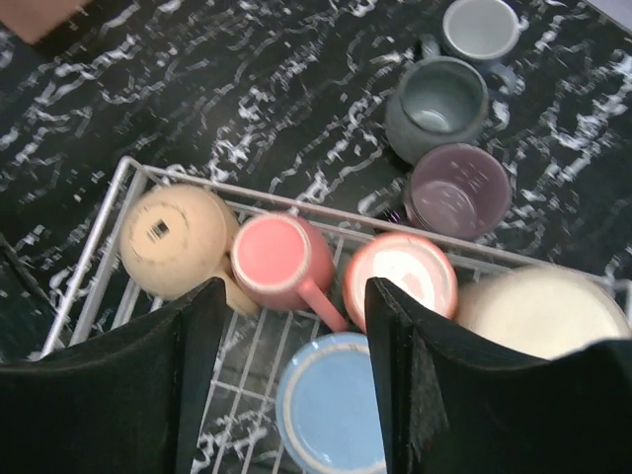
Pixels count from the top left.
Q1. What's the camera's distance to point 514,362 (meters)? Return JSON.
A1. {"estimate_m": 0.070}

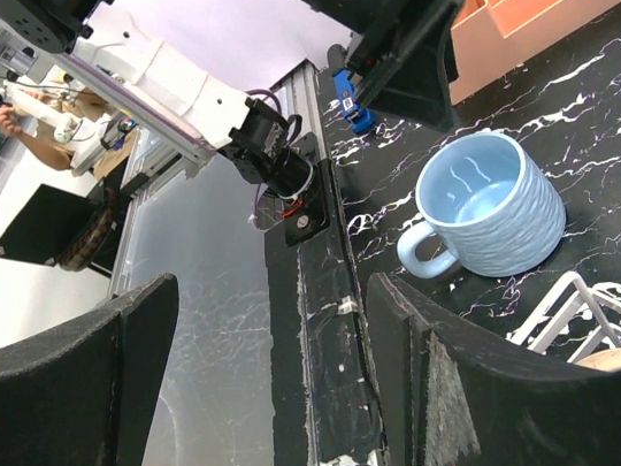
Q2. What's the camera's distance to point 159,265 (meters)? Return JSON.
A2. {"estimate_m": 0.845}

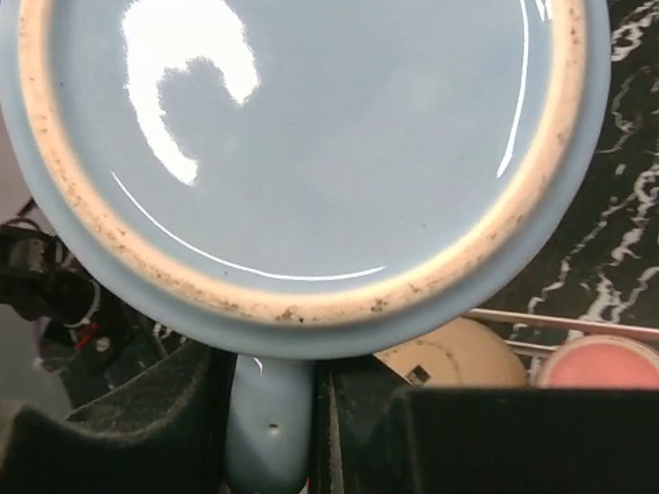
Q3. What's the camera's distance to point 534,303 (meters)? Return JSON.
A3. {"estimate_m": 0.422}

